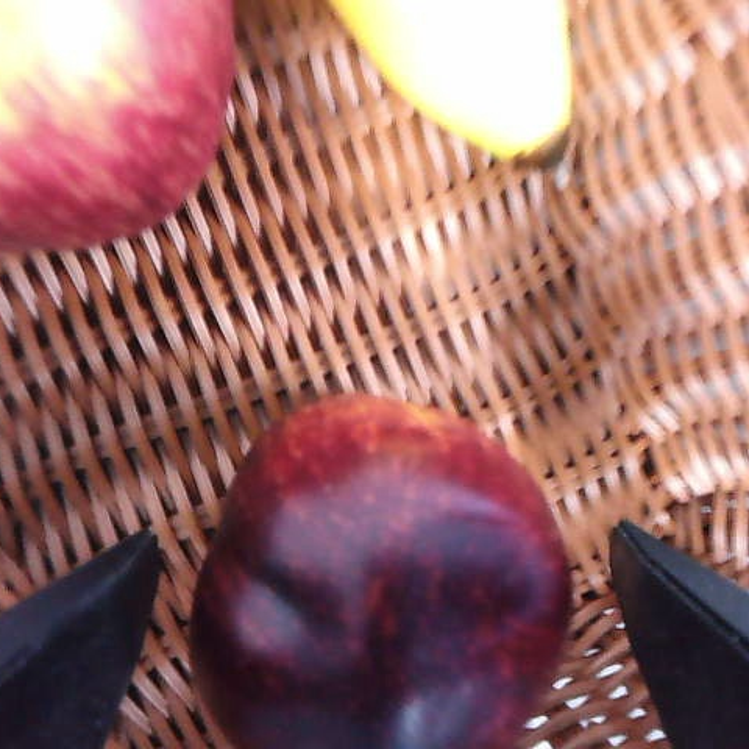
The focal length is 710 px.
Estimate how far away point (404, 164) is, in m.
0.152
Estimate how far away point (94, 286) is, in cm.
14.6
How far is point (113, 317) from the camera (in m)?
0.147
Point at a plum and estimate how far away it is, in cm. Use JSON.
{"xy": [384, 579], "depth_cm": 9.2}
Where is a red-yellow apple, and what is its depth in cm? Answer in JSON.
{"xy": [35, 110], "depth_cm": 8.6}
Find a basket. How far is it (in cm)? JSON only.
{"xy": [423, 281], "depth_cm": 15.4}
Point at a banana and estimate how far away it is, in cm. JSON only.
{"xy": [478, 64], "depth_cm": 12.2}
